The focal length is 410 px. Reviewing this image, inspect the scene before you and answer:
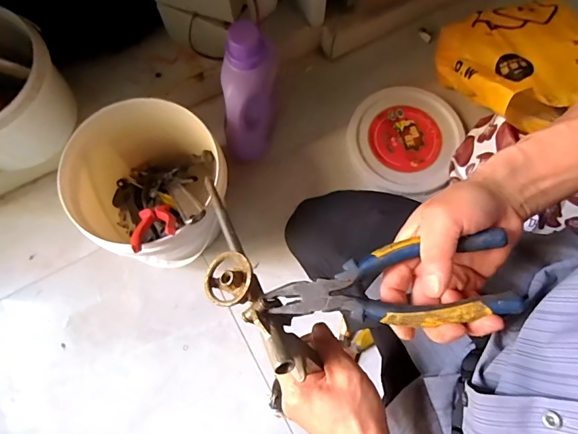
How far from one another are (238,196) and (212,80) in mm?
231

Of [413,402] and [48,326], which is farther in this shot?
[48,326]

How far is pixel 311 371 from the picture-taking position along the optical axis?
36.0 cm

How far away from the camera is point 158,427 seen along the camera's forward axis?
0.686 meters

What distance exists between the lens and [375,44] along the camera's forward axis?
0.843 metres

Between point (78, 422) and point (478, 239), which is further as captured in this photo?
point (78, 422)

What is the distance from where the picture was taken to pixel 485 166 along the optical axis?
1.117 ft

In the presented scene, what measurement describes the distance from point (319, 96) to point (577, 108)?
538 millimetres

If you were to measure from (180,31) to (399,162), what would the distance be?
1.536ft

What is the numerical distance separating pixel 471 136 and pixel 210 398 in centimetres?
65.3

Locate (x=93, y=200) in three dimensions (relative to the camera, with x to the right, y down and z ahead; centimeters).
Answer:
(-31.6, -2.6, 66.6)

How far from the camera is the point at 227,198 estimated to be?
72.8cm

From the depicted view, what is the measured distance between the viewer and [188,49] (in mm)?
761

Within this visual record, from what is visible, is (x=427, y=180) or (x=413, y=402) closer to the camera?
(x=413, y=402)

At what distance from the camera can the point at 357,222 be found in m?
0.576

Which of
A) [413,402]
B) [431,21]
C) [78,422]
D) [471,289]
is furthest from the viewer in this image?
[431,21]

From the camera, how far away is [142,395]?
698 mm

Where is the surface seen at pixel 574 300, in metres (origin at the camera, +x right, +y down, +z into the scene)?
(0.194, 0.057, 0.280)

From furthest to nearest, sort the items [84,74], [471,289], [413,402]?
[84,74]
[413,402]
[471,289]

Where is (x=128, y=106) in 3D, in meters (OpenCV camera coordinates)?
(-0.235, -0.162, 0.605)

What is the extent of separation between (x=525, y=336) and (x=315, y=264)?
36.2cm

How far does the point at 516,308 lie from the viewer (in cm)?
30.2

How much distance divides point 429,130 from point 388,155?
99 millimetres
